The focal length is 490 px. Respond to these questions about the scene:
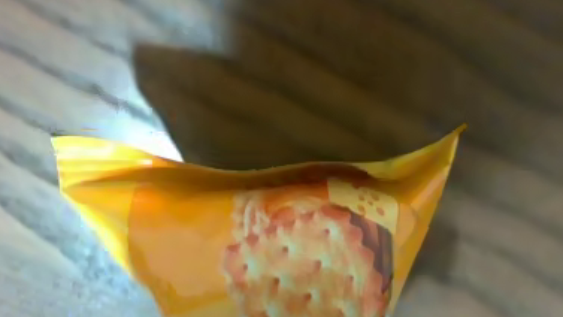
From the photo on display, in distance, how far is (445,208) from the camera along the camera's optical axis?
0.101 meters

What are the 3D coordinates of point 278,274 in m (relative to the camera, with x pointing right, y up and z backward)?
(0.000, -0.016, -0.068)

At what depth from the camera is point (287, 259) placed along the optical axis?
0.068 m

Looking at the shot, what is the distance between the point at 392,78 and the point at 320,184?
0.030 m

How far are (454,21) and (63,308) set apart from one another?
0.111m

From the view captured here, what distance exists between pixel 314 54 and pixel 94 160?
0.140 ft

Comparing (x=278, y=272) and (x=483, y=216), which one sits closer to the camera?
(x=278, y=272)

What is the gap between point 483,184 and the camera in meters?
0.099

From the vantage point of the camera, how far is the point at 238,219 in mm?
69

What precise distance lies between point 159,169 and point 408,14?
51 millimetres

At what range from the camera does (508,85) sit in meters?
0.090

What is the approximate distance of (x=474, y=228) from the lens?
0.103 metres

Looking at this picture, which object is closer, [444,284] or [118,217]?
[118,217]

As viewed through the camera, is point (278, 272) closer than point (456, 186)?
Yes

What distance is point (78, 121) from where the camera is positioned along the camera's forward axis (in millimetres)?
98

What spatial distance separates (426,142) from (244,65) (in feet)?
0.126

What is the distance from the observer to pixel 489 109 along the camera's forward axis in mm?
92

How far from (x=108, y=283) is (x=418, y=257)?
0.073m

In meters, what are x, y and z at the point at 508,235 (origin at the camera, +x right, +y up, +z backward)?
(0.048, -0.016, -0.103)

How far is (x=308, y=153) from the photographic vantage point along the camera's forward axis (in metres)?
0.098

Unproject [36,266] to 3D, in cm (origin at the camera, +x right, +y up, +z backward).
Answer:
(-5.9, -2.6, -11.6)

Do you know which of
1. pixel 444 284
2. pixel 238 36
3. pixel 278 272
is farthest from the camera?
pixel 444 284

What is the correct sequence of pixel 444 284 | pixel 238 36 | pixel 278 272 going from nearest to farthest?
pixel 278 272
pixel 238 36
pixel 444 284
